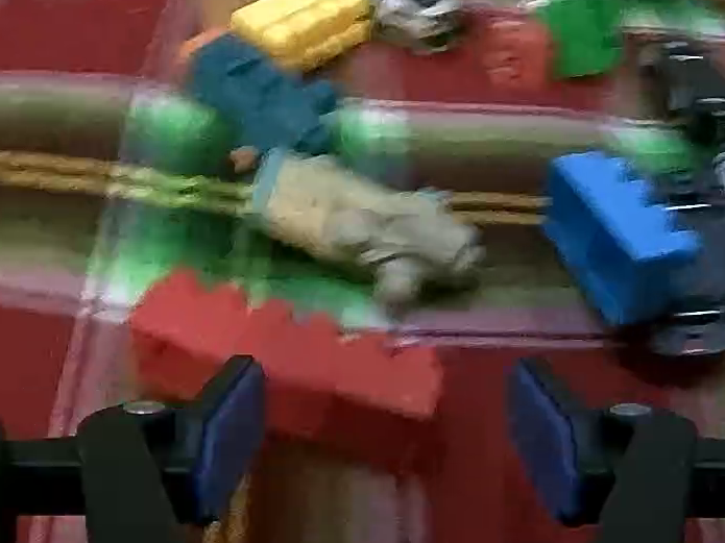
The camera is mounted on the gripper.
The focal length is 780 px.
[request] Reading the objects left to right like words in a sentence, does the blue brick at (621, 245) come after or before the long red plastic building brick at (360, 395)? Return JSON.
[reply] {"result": "after"}
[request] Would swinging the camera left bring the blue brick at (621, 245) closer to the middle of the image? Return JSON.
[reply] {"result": "no"}
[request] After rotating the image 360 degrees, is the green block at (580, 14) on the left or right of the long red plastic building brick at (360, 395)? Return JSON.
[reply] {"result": "right"}
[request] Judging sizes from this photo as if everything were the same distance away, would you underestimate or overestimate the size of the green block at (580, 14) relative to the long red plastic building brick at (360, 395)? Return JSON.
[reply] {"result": "underestimate"}
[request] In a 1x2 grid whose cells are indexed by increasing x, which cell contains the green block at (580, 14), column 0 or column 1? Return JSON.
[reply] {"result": "column 1"}
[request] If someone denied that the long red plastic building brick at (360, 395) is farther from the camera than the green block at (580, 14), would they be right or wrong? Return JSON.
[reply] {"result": "right"}
